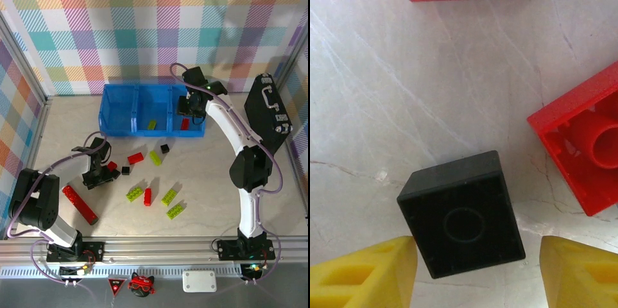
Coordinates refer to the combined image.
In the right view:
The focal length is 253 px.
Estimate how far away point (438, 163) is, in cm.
9.4
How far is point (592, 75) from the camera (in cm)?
8.3
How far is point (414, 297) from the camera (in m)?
0.12
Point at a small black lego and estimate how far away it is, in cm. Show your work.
Location: (461, 215)
Edges: (444, 164), (472, 270)
Size in the image = sqrt((472 - 444)^2 + (270 - 164)^2) = 110 px
True size ≈ 3.7 cm
Distance = focal length * true size / size in the image = 253 * 3.7 / 110 = 8.5 cm
